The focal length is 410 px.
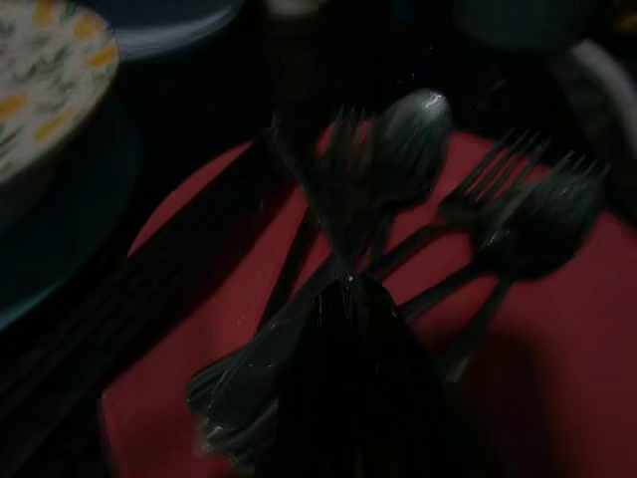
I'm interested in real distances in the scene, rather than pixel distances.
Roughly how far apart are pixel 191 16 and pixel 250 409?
302 millimetres

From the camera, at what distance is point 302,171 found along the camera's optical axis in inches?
6.50

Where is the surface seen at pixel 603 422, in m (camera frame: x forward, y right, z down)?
(0.131, 0.091, 0.060)

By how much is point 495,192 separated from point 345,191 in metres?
0.07

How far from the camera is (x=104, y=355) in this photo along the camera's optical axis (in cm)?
12.6

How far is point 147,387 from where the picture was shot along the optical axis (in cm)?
12.6

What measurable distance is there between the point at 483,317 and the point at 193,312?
4.19 inches

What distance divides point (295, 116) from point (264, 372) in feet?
0.60

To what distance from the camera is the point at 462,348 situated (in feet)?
0.46

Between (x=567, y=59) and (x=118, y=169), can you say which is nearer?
(x=118, y=169)

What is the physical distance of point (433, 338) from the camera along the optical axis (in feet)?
0.46

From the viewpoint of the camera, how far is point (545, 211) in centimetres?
16.8

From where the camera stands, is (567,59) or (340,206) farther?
(567,59)

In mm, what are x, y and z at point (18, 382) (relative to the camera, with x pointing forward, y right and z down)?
(118, -88, 43)

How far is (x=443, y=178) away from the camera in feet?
0.64

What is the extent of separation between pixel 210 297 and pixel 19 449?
6.9 cm

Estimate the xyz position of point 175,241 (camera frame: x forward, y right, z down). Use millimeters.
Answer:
(152, -54, 2)

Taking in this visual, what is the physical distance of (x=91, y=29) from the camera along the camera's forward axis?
18.0 cm

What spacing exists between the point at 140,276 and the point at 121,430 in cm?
4.9

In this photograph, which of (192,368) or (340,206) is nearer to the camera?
(192,368)

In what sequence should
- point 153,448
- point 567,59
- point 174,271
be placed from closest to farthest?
1. point 153,448
2. point 174,271
3. point 567,59

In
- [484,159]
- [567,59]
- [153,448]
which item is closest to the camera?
[153,448]

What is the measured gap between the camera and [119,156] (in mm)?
206
